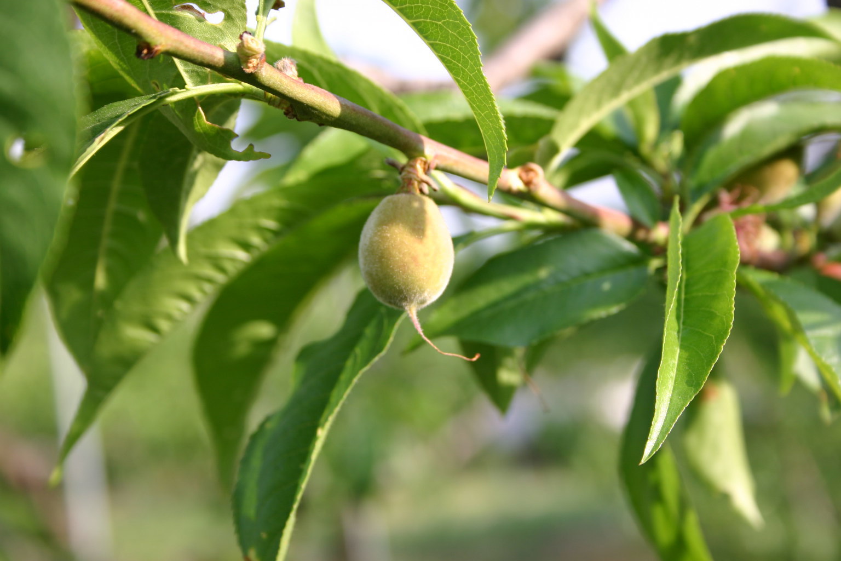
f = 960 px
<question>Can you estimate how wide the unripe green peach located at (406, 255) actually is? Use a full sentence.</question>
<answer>The physical width of the unripe green peach located at (406, 255) comes out to 16 mm.</answer>
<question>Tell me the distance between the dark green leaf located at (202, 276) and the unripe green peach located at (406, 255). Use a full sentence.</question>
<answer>The dark green leaf located at (202, 276) and the unripe green peach located at (406, 255) sit about 65 mm from each other.</answer>
